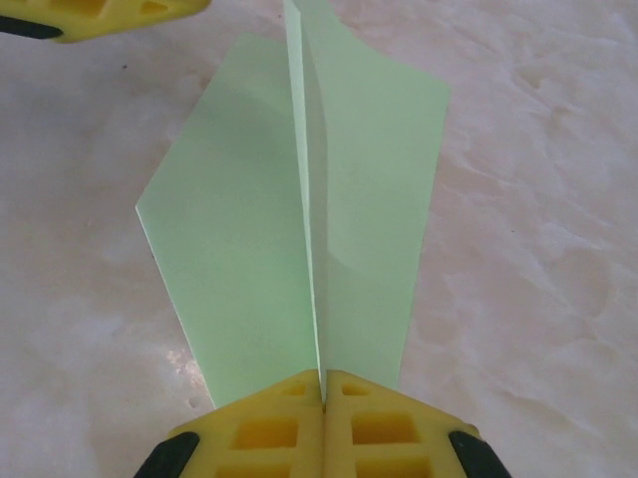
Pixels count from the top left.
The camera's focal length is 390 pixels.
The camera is 119 mm above the table.
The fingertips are 21 mm off the table.
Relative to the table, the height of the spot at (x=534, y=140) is 0 mm.
